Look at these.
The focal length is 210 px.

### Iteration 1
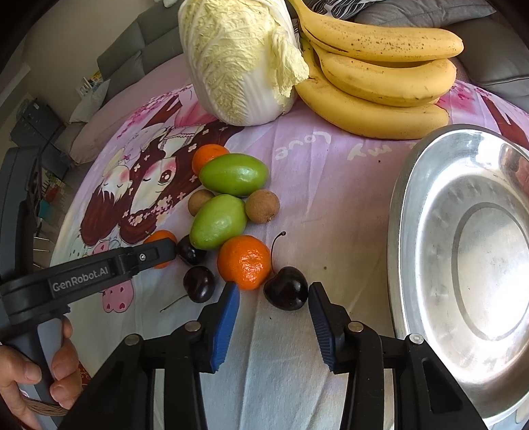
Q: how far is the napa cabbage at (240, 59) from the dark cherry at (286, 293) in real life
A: ~0.175 m
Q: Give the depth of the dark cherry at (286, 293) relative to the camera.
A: ~0.118 m
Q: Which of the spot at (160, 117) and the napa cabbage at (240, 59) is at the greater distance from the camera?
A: The spot at (160, 117)

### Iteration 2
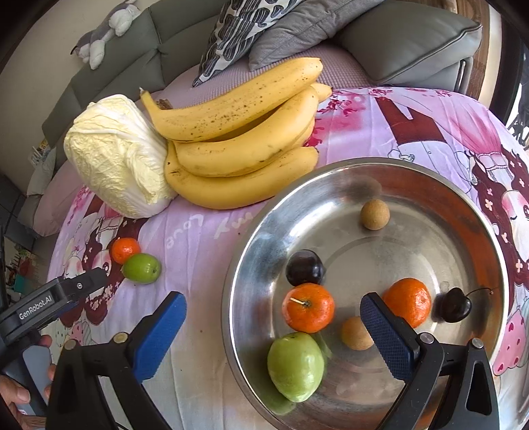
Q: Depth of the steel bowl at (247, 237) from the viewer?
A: ~0.166 m
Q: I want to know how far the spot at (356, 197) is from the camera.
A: ~0.180 m
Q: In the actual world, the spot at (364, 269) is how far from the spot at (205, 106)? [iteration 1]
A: ~0.223 m
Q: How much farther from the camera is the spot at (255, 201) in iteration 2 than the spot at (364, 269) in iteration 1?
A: 0.097 m
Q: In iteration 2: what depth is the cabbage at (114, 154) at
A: ~0.156 m
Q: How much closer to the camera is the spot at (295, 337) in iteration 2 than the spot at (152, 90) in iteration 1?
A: 0.510 m
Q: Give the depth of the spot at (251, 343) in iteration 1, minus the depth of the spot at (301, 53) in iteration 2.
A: -0.268 m
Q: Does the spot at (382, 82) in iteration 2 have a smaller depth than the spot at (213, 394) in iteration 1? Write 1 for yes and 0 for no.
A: 0
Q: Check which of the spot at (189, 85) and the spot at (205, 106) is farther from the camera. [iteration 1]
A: The spot at (189, 85)
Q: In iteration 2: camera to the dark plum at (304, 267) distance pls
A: ~0.150 m
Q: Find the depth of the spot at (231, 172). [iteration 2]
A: ~0.195 m
